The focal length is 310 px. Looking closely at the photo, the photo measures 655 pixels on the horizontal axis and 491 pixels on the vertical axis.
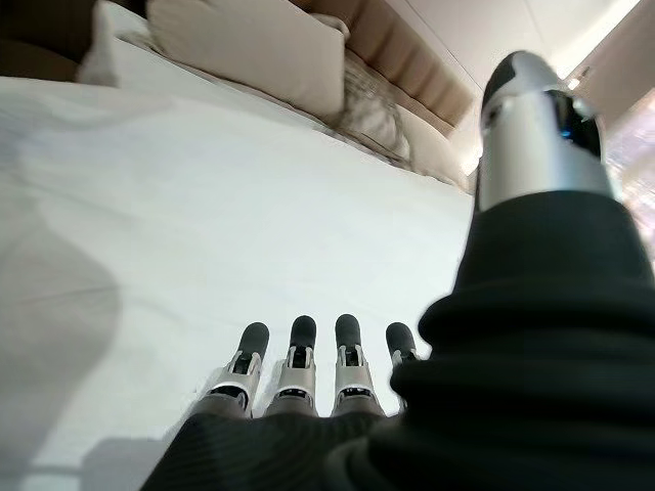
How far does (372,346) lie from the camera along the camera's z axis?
10.57 inches

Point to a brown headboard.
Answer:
[398,61]

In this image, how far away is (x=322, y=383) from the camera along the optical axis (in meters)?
0.225
